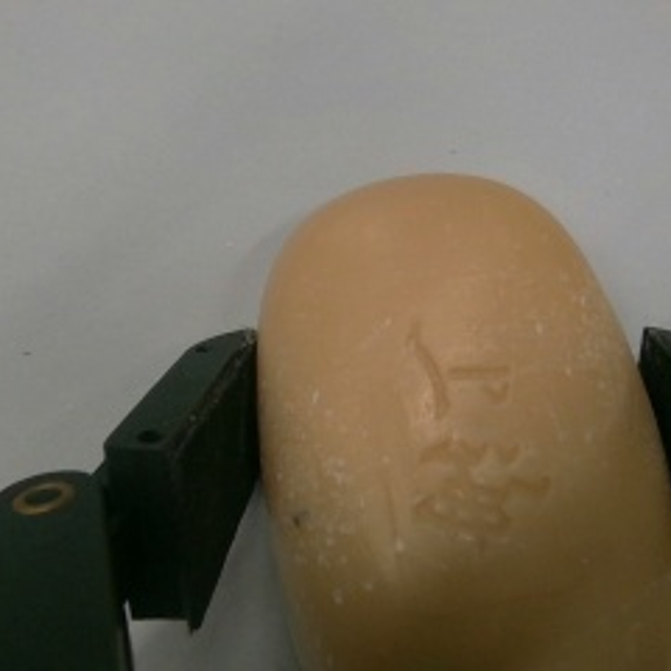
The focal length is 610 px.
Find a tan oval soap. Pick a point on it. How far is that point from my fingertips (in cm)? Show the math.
Where the fingertips would meet: at (435, 376), depth ≈ 11.4 cm
Tan oval soap: at (476, 524), depth ≈ 6.6 cm
Ahead = object depth − fingertip depth = 6.6 − 11.4 = -4.8 cm
Right of the fingertips ≈ 0.1 cm
Down from the fingertips ≈ 1.3 cm
Straight-line distance = √(ahead² + right² + down²) = √((-4.8)² + 0.1² + 1.3²) = 5.0 cm
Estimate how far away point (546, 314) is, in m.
0.077
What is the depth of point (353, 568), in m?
0.067
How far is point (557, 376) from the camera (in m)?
0.073
